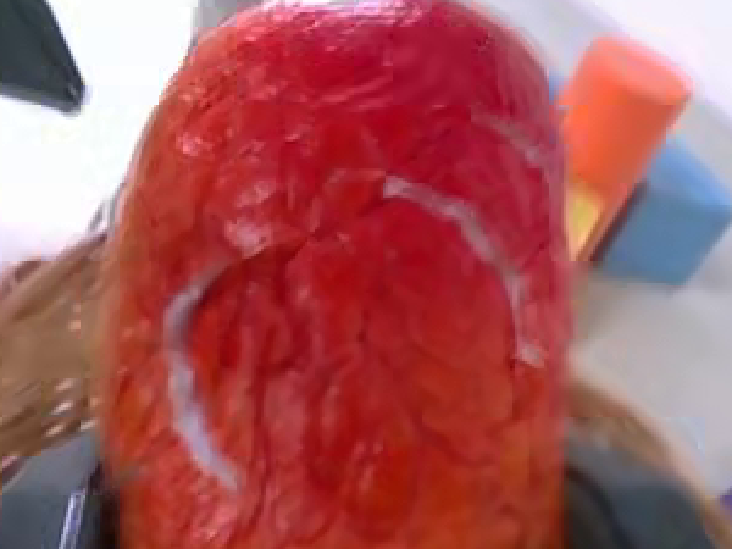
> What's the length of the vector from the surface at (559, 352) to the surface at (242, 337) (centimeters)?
2.6 centimeters
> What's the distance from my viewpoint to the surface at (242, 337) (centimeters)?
7.1 centimeters
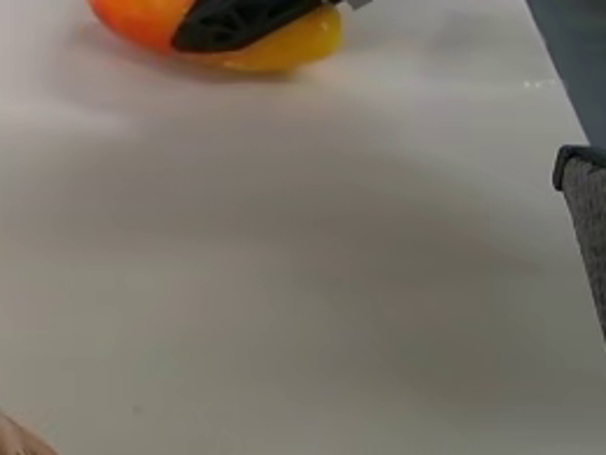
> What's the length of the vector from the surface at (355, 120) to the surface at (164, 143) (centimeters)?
7.6 centimeters
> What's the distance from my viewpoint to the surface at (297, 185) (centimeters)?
33.7 centimeters
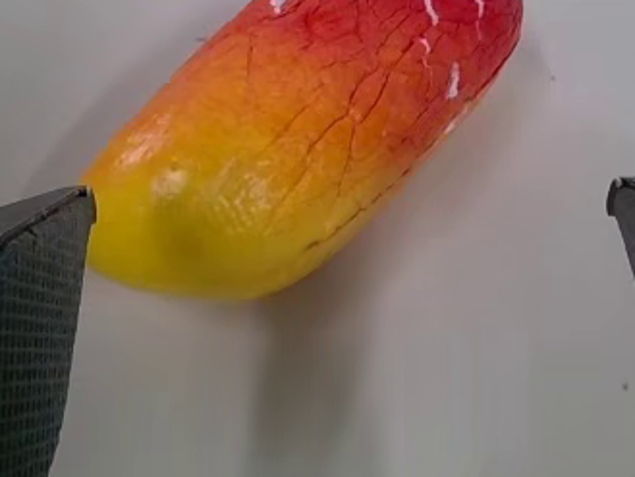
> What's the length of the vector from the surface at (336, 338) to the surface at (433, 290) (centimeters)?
2.3 centimeters
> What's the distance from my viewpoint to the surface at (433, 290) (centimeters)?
16.0 centimeters
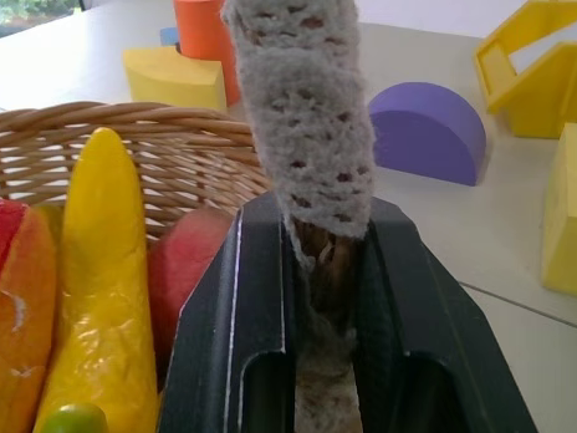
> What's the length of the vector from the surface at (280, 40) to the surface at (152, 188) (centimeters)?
18.9 centimeters
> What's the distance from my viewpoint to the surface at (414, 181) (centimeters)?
33.3 centimeters
